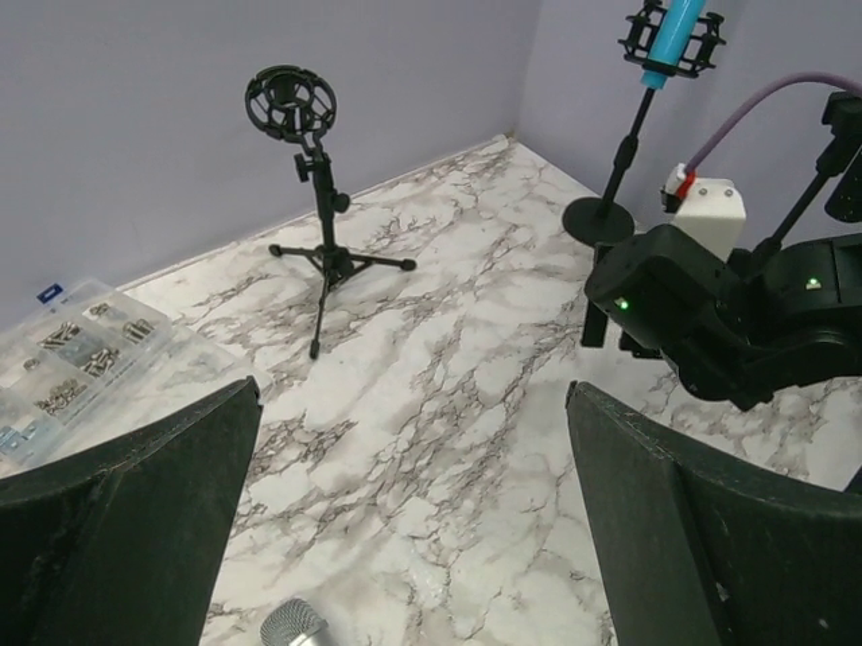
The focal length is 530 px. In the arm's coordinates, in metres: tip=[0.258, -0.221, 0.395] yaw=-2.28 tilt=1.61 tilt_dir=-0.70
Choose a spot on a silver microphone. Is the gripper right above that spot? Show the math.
Silver microphone: pixel (294, 625)
Going straight down, the gripper lands: below the image
Error right in the image ~ -0.074 m
Error up in the image ~ 0.014 m
Image right, in the arm's axes = (cos(yaw), sin(yaw)) = (cos(-2.28), sin(-2.28)) = (-0.651, -0.759)
Image up, in the arm's axes = (-sin(yaw), cos(yaw)) = (0.759, -0.651)
Move = error right * image right + error up * image up = -0.074 * (-0.651, -0.759) + 0.014 * (0.759, -0.651) = (0.059, 0.047) m
New position = tip + move = (0.258, -0.221) + (0.059, 0.047) = (0.317, -0.174) m
Distance to move = sqrt(0.059**2 + 0.047**2) = 0.075 m
Lined up (within 0.02 m)? 0.075 >= 0.02, so no
